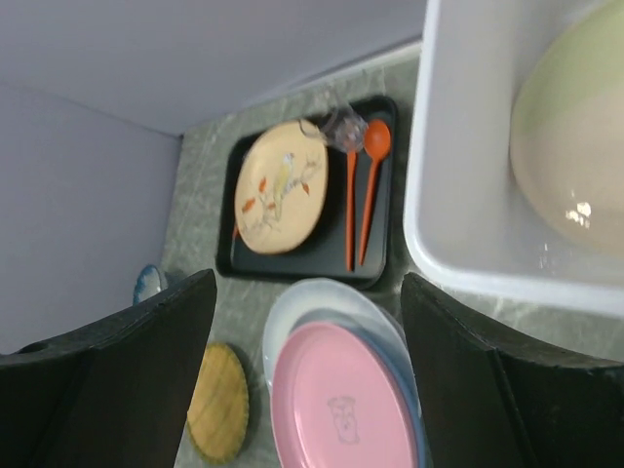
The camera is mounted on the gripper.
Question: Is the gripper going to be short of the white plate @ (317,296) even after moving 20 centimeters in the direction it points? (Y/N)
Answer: N

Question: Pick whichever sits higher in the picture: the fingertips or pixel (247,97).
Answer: pixel (247,97)

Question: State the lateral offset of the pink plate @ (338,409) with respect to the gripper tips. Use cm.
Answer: right 2.4 centimeters

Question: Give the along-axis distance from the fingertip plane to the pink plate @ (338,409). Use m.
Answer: 0.026 meters

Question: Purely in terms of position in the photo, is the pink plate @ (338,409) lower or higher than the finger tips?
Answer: lower

